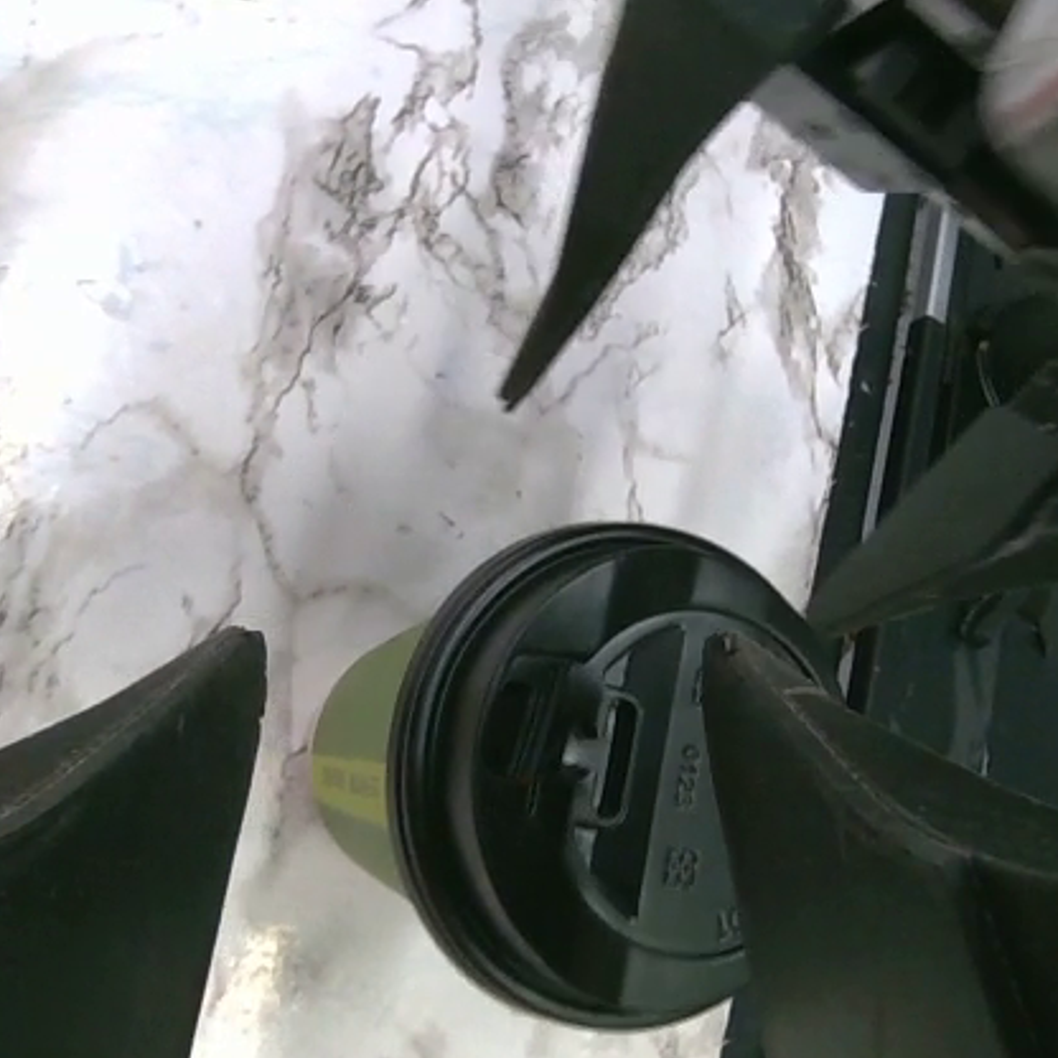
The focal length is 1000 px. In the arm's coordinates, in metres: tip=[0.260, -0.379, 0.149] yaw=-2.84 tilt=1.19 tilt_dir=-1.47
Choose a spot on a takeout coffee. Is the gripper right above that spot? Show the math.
Takeout coffee: at (578, 774)
Spot straight below the gripper: (438, 669)
Gap right in the picture ~ 0.021 m
Gap up in the picture ~ -0.017 m
Picture right, in the arm's axes = (cos(yaw), sin(yaw)) = (cos(-2.84), sin(-2.84)) = (-0.955, -0.297)
Picture up, in the arm's axes = (-sin(yaw), cos(yaw)) = (0.297, -0.955)
Move = gap right * picture right + gap up * picture up = 0.021 * (-0.955, -0.297) + (-0.017) * (0.297, -0.955) = (-0.025, 0.010) m
Goal = tip + move = (0.260, -0.379) + (-0.025, 0.010) = (0.235, -0.369) m
Length of the move = sqrt((-0.025)**2 + 0.010**2) = 0.027 m
Lined up (within 0.02 m)? 0.027 >= 0.02, so no
